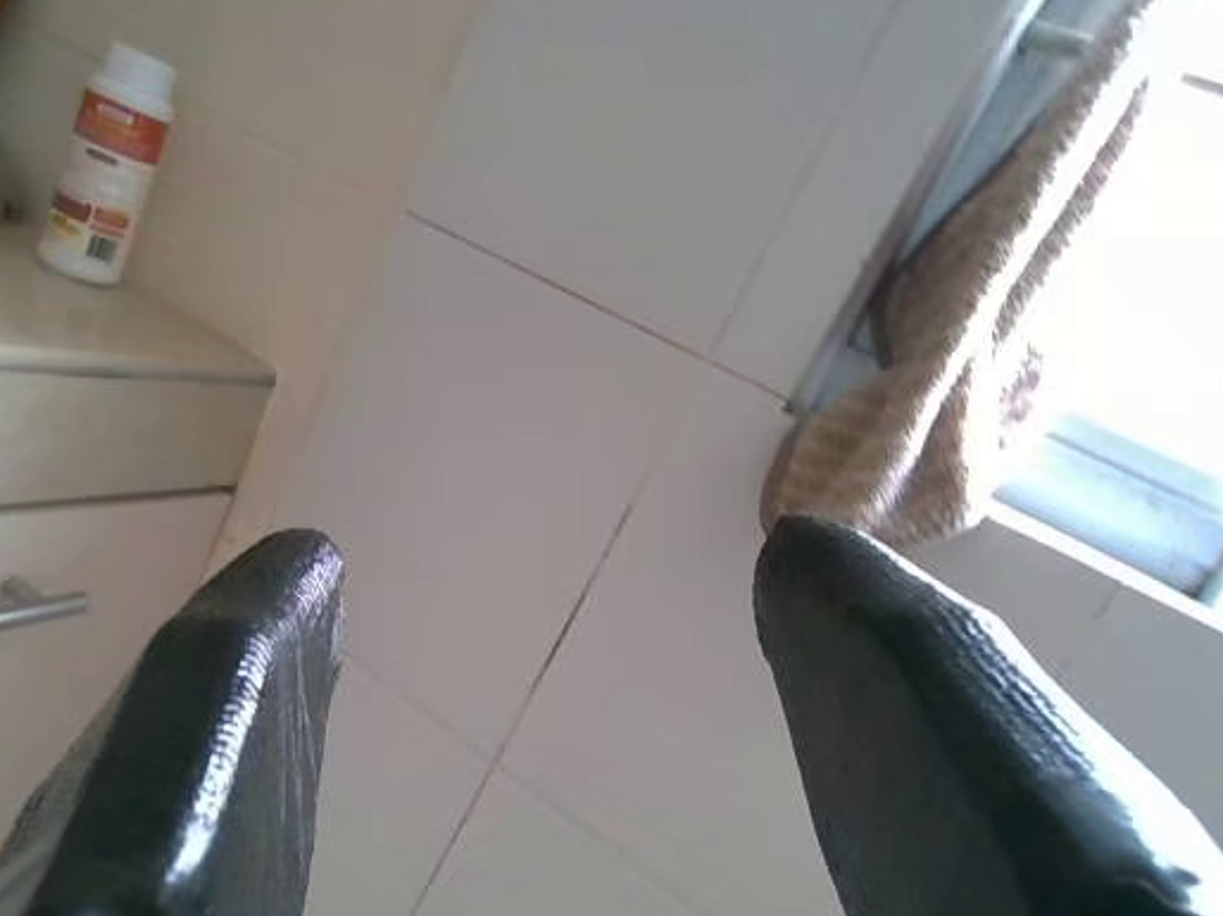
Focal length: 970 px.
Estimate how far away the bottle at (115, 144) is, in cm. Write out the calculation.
Physical size: about 13.4 cm
Endpoints: (76, 276), (144, 53)
Apparent size = sqrt((144 - 76)^2 + (276 - 53)^2) = 233 px
Depth = focal length * physical size / apparent size = 970 * 13.4 / 233 = 55.8 cm
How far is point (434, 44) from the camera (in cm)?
54.4
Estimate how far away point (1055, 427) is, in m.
0.47
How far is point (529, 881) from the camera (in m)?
0.54
